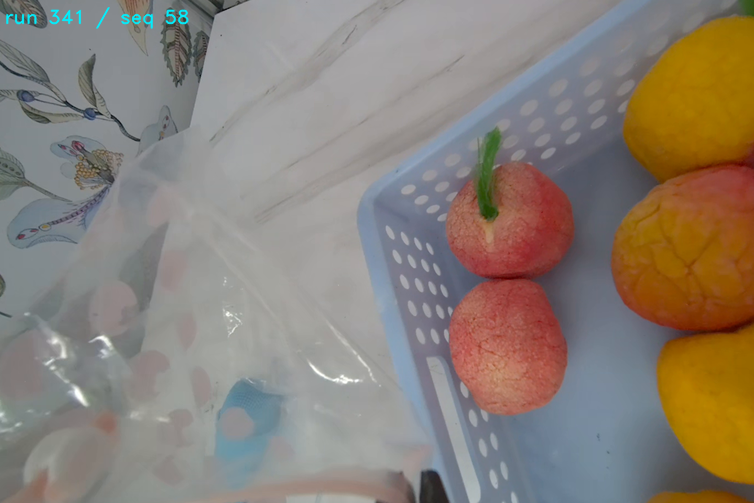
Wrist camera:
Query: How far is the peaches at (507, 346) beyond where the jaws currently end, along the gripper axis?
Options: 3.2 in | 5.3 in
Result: 3.2 in
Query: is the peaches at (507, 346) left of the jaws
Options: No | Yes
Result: No
